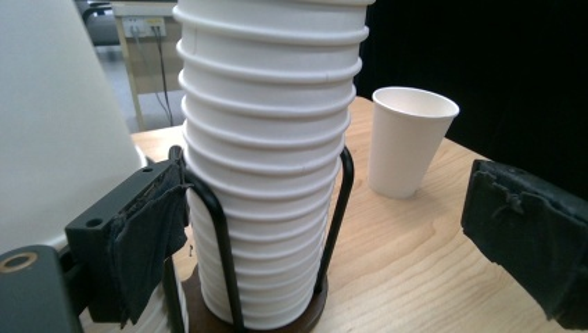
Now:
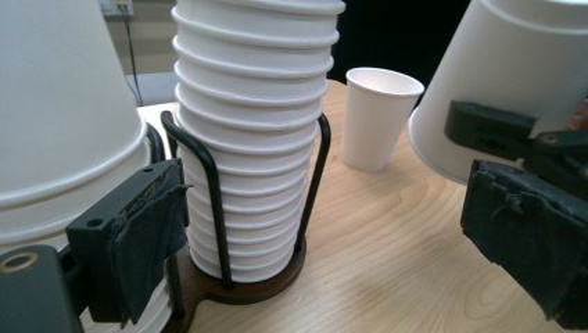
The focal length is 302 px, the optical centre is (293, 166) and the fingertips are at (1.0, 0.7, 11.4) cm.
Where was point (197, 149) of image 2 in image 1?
[203, 192]
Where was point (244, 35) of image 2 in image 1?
[251, 72]
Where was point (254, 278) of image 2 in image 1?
[269, 324]
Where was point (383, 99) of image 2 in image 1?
[414, 122]
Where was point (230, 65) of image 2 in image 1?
[237, 104]
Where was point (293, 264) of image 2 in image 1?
[312, 308]
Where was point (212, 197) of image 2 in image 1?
[219, 239]
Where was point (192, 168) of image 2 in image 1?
[196, 208]
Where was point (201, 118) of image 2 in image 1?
[208, 159]
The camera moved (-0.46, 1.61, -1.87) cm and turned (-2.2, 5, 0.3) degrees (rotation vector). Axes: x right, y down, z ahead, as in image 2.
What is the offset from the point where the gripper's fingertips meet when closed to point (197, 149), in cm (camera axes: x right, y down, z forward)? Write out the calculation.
In image 1: (203, 192)
Lens distortion: small
With the camera's turn undone = (203, 192) rotated by (2.2, -5, -0.3) degrees = (174, 182)
Disparity in y = 182 - 149 = 33 px
Pixels from centre = 182 - 166 = 16 px
Depth = (focal length * move down - pixels from centre * move ahead) / disparity = (302 * 1.61 - 16 * (-1.87)) / 33 = (486.22 - (-29.92)) / 33 = 516.14 / 33 = 15.6 cm
Right of the camera = (x - centre x) * depth / focal length = (197 - 293) * 15.6 / 302 = -5.0 cm
Down from the camera = (y - centre y) * depth / focal length = (149 - 166) * 15.6 / 302 = -0.9 cm
From the fingertips = (right, down, depth) - fingertips = (-5.0, -0.9, 15.6) - (1.0, 0.7, 11.4) = (-6.0, -1.6, 4.2) cm
Between the fingers? no
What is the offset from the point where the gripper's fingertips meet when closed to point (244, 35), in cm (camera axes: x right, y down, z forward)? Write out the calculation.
In image 1: (251, 72)
Lens distortion: small
With the camera's turn undone = (251, 72) rotated by (2.2, -5, -0.3) degrees = (222, 58)
Disparity in y = 58 - 35 = 23 px
Pixels from centre = 58 - 166 = -108 px
Depth = (focal length * move down - pixels from centre * move ahead) / disparity = (302 * 1.61 - (-108) * (-1.87)) / 23 = (486.22 - 201.96) / 23 = 284.26 / 23 = 12.4 cm
Right of the camera = (x - centre x) * depth / focal length = (244 - 293) * 12.4 / 302 = -2.0 cm
Down from the camera = (y - centre y) * depth / focal length = (35 - 166) * 12.4 / 302 = -5.4 cm
From the fingertips = (right, down, depth) - fingertips = (-2.0, -5.4, 12.4) - (1.0, 0.7, 11.4) = (-3.0, -6.1, 1.0) cm
Between the fingers? no
